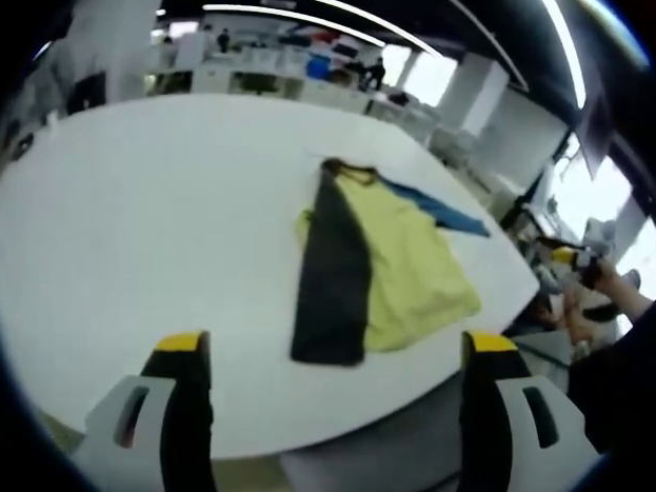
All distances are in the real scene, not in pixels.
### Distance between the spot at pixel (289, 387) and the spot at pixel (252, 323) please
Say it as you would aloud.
Eight centimetres

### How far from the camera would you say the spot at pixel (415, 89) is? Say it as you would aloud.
Five hundred eleven centimetres

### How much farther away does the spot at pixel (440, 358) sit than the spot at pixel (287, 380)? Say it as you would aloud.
Seven centimetres

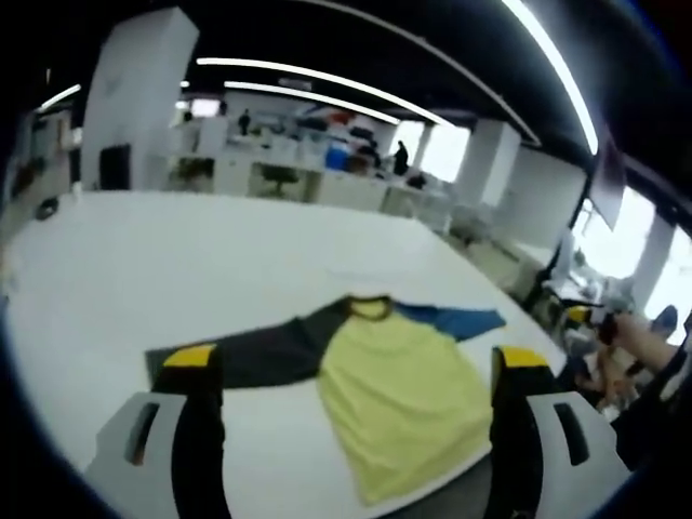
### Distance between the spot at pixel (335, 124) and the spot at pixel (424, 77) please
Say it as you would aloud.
Three hundred forty-three centimetres

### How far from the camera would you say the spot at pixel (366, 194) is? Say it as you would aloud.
Two hundred sixty-three centimetres

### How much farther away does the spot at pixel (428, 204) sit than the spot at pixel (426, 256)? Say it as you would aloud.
One hundred sixty-two centimetres

